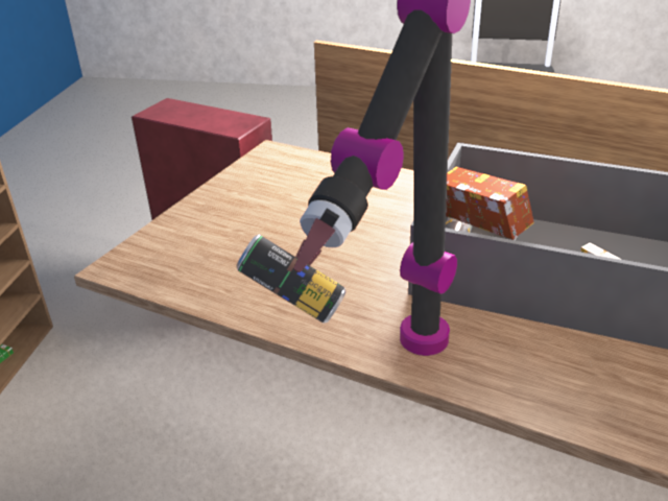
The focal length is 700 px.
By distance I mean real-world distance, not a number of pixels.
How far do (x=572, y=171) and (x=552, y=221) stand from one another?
0.141 meters

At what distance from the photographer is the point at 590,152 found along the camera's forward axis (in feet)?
6.556

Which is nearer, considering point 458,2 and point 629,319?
point 458,2

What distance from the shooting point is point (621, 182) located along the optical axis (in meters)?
1.549

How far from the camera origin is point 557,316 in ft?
4.390

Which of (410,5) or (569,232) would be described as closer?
(410,5)

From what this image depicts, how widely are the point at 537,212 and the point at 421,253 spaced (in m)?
0.599

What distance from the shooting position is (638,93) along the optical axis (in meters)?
1.854

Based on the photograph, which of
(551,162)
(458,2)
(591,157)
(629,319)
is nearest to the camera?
(458,2)

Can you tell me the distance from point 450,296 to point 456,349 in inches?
5.54

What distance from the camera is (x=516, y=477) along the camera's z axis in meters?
1.998

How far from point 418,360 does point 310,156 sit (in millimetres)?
899

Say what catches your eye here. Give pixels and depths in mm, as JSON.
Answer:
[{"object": "can", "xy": [289, 281], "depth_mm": 849}, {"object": "box", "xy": [487, 203], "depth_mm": 1346}]

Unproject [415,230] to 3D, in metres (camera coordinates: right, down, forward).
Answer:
(0.138, -0.034, 1.167)

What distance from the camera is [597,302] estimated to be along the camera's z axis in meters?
1.288

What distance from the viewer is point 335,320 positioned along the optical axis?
1383 millimetres

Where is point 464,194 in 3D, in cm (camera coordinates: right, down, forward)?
(26.4, -11.2, 139.3)

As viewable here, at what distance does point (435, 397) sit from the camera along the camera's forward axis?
1.202 metres
